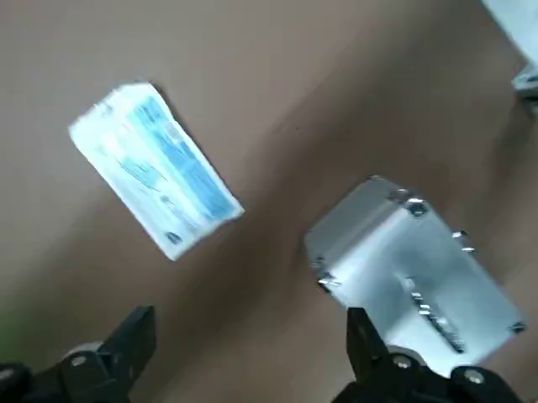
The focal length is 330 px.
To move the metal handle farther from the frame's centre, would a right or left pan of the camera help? left
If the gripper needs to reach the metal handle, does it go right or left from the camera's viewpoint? right
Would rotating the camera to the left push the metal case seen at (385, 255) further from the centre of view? yes
